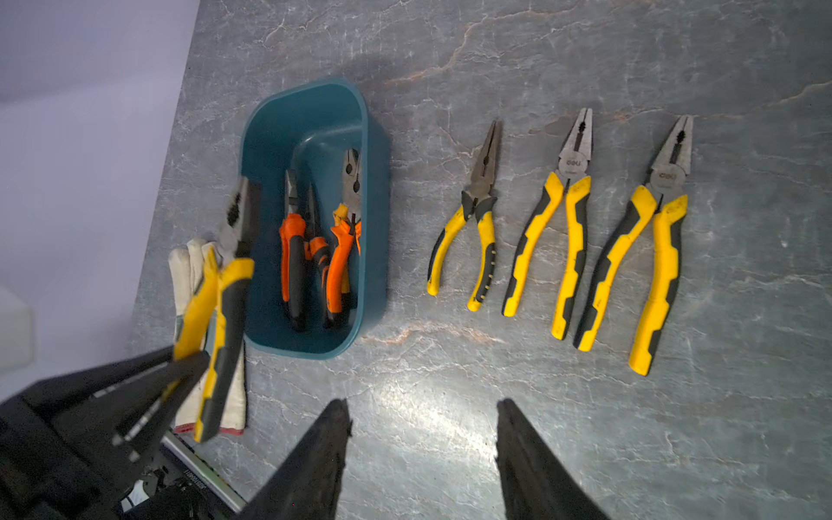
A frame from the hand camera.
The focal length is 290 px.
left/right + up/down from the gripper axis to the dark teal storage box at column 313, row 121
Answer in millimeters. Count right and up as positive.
-124, 63
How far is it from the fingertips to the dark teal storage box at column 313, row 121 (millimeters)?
332
